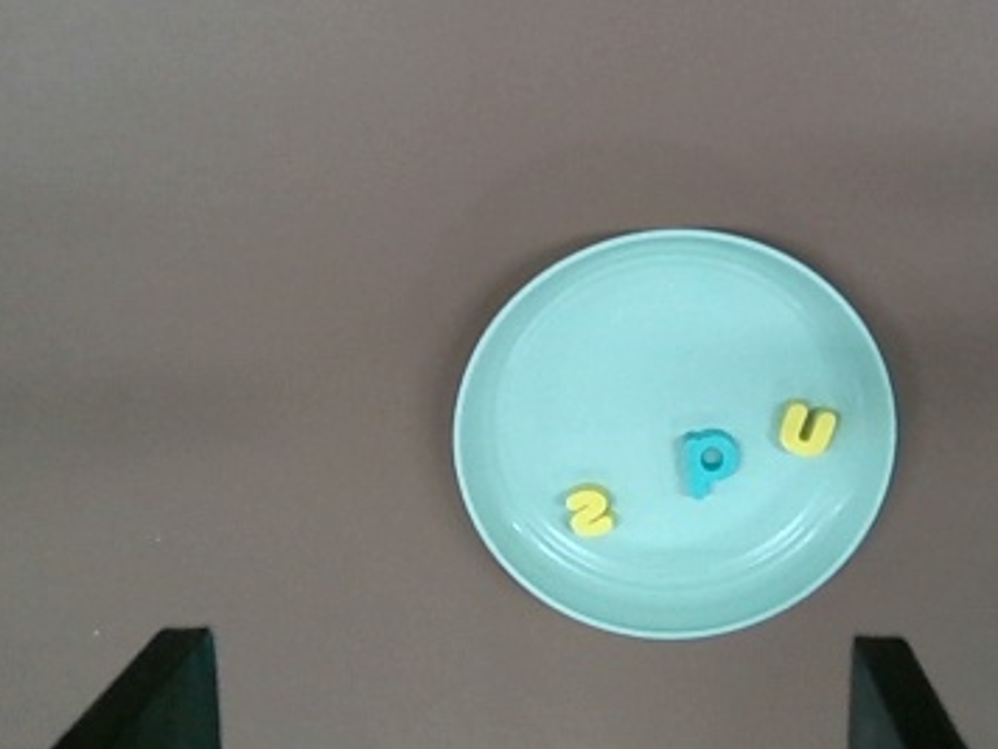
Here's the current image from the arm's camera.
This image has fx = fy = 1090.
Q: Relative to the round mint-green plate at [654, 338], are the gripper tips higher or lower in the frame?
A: Lower
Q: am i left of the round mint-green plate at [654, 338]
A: Yes
